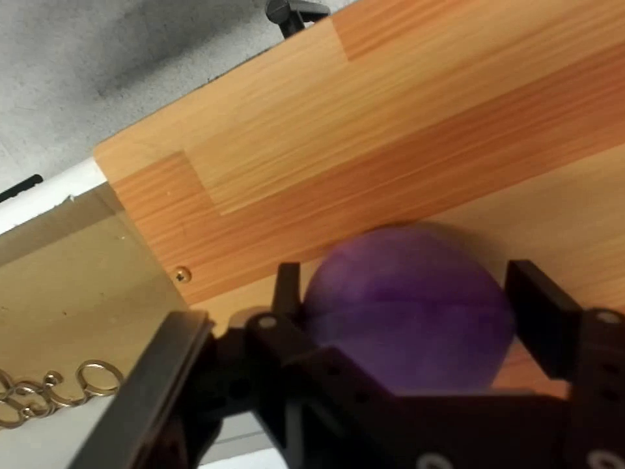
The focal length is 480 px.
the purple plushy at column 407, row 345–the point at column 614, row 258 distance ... 98mm
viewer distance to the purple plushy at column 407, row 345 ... 141mm
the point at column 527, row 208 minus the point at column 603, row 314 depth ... 52mm
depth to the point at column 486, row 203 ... 178mm
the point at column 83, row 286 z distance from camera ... 333mm
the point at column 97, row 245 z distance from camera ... 313mm
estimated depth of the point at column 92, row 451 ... 80mm
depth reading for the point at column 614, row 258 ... 179mm
